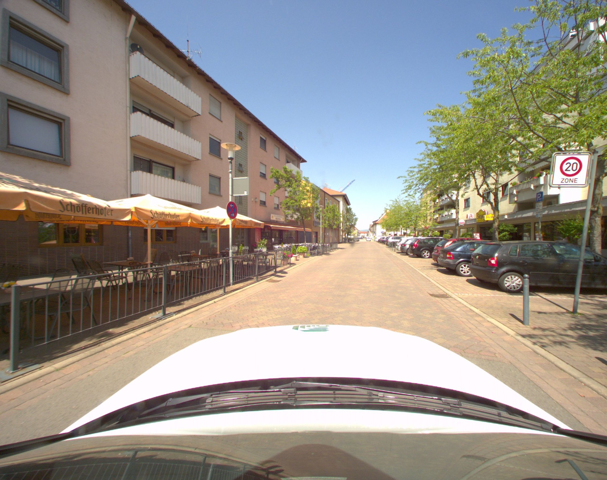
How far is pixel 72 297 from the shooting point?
13.3ft

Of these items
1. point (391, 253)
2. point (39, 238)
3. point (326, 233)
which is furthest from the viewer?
point (326, 233)

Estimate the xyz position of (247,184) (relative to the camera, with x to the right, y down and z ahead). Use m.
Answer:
(-1.99, -1.77, 7.51)

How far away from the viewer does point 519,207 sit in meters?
18.4

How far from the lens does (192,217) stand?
620 cm

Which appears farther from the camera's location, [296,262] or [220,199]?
[220,199]

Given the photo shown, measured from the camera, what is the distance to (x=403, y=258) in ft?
52.1

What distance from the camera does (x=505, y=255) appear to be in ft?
21.8

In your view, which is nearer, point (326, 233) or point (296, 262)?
point (296, 262)

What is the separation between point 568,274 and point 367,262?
8.24m

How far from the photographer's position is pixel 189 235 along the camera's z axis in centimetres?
1458

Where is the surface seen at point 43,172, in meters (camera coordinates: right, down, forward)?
(-9.88, -2.45, 8.48)

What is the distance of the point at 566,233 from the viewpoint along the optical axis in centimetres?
1066

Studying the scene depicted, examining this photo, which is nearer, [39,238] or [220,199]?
[39,238]

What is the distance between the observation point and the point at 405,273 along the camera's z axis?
10081mm

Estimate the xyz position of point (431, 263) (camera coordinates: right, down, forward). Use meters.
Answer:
(7.06, 1.42, 12.96)

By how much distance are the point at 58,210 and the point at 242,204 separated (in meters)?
16.9

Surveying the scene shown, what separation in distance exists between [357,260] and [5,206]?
13.7 metres

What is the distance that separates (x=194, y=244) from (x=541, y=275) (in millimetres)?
16393

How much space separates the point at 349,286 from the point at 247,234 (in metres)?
15.4

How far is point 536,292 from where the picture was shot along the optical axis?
6.34 meters

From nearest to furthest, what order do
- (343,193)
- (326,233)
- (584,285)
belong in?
(584,285) → (326,233) → (343,193)

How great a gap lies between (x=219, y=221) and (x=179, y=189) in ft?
25.6
